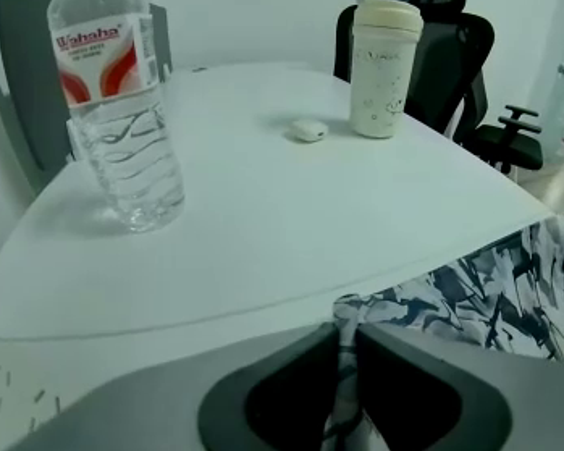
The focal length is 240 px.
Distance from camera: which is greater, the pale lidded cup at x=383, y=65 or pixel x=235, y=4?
pixel x=235, y=4
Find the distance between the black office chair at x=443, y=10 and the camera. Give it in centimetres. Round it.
approximately 43 centimetres
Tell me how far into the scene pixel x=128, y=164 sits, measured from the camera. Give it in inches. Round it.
approximately 7 inches
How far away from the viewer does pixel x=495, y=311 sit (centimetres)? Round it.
approximately 11 centimetres
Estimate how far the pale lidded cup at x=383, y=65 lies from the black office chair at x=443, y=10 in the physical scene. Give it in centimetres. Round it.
approximately 52 centimetres
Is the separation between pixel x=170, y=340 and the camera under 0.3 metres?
yep
